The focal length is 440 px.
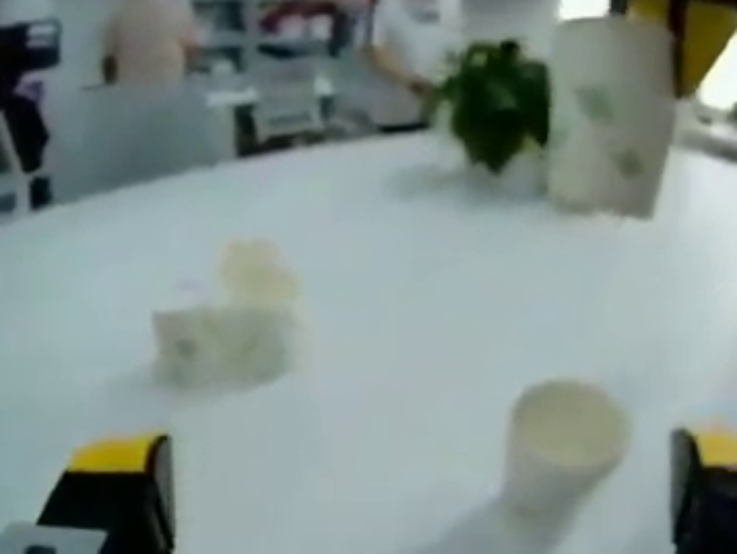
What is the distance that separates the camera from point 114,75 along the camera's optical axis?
1.82 m

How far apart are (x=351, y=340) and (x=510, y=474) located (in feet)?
0.80

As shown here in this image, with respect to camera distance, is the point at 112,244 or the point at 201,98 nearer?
the point at 112,244

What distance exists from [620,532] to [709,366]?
0.25m

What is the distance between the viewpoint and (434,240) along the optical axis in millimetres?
670

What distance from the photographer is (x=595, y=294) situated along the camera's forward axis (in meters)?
0.52

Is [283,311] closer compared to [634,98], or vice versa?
[634,98]

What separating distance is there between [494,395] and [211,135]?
3.315 ft

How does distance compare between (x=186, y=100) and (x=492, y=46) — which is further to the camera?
(x=186, y=100)

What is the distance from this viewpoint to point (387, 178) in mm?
979

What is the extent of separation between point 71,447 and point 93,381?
92 mm

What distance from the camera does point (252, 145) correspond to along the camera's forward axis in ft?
9.29

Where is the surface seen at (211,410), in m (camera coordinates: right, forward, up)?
(-0.141, 0.364, -0.119)

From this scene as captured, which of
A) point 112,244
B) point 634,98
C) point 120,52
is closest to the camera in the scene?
point 634,98

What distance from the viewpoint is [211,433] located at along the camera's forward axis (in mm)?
340

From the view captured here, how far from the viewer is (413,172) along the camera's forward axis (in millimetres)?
1021

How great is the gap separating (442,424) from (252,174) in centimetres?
84.5

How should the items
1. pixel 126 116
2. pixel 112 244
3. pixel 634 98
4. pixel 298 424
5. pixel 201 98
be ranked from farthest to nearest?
pixel 201 98 > pixel 126 116 > pixel 112 244 > pixel 298 424 > pixel 634 98

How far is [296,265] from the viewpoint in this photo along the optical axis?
605mm

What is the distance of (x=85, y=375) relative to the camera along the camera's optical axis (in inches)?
15.34

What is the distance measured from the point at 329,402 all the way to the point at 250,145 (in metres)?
2.75

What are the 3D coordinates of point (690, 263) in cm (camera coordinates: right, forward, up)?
(52.7, 58.6, 1.4)

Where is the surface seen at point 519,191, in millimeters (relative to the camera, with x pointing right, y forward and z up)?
(306, 848, 173)
